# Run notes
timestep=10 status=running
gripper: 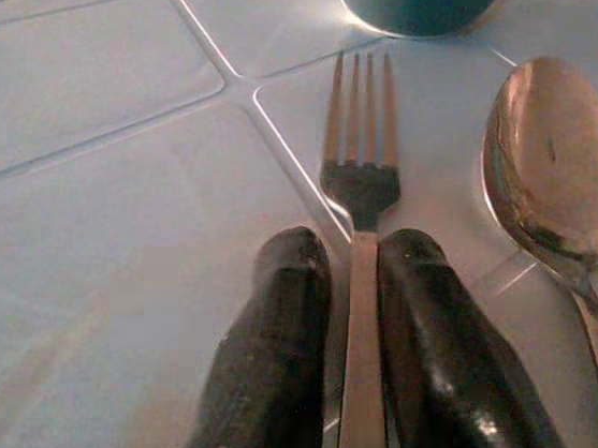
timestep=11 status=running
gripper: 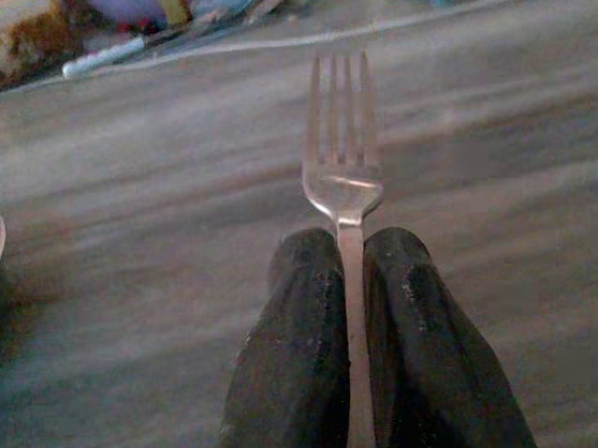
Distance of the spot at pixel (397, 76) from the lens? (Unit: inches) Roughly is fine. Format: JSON {"value_in": 9}
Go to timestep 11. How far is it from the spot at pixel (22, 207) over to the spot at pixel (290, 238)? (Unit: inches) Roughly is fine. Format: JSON {"value_in": 7}
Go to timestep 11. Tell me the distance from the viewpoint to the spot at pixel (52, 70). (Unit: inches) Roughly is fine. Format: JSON {"value_in": 17}
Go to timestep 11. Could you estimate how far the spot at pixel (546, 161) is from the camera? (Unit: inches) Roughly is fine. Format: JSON {"value_in": 6}
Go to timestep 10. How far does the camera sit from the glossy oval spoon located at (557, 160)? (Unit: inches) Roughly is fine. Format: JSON {"value_in": 4}
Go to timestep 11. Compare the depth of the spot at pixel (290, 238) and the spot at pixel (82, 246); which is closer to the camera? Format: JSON {"value": "spot at pixel (290, 238)"}
